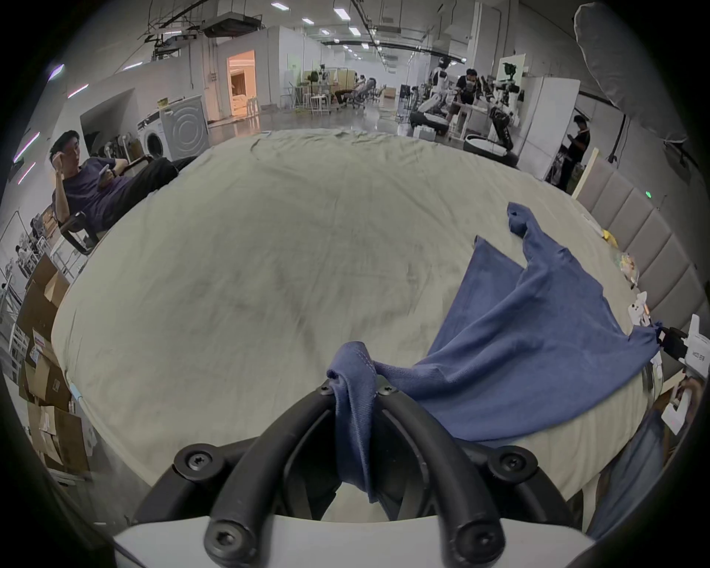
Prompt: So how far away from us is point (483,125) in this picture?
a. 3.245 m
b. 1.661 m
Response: a

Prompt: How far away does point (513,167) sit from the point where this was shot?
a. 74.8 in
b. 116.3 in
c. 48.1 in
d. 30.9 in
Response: a

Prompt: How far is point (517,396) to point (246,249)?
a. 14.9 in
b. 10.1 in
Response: a

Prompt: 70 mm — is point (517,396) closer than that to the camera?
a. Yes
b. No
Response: b

